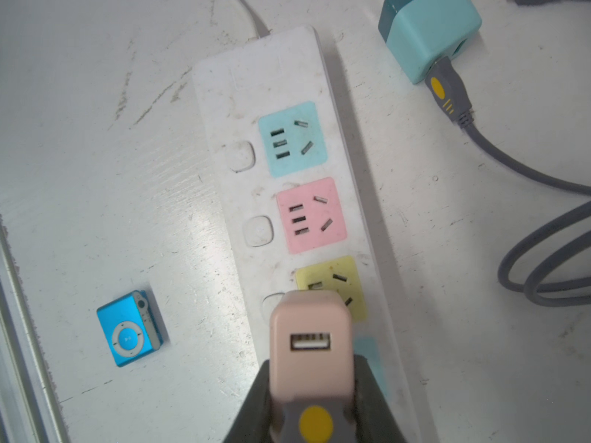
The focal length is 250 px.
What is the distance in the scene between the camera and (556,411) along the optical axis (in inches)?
6.09

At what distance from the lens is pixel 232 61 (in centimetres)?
14.7

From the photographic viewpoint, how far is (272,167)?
14.0 cm

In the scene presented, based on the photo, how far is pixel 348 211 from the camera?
0.447ft

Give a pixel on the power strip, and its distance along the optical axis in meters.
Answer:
(252, 77), 0.145 meters

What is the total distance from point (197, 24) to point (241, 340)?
0.219 m

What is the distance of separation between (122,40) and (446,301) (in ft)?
0.964

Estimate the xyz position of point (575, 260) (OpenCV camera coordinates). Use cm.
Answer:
(18.1, 2.4, 16.1)

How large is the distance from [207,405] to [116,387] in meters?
0.066

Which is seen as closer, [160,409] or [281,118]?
[281,118]

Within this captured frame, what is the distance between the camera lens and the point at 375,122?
175mm

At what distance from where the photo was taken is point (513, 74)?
0.568 ft

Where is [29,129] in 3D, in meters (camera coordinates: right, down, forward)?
(-0.204, -0.066, 0.190)

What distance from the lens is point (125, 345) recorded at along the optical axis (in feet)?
0.528

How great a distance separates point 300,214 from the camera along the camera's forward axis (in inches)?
5.39

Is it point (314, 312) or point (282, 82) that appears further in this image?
point (282, 82)

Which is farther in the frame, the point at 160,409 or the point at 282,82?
the point at 160,409

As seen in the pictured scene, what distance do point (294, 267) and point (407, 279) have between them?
3.22 inches
